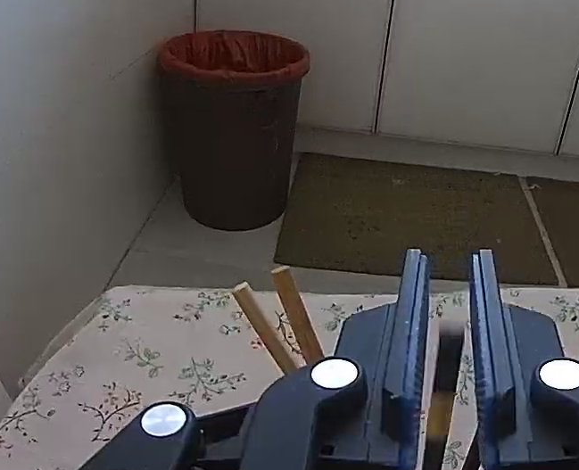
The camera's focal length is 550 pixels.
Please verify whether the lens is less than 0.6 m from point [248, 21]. no
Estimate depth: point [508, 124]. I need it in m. It's 1.058 m away.
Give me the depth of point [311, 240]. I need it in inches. Point [311, 240] sits about 38.4 in away.
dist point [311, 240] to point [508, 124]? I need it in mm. 481 mm or so.
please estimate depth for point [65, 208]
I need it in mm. Maybe 705 mm.
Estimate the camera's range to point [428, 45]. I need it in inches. Roughly 38.9 in.
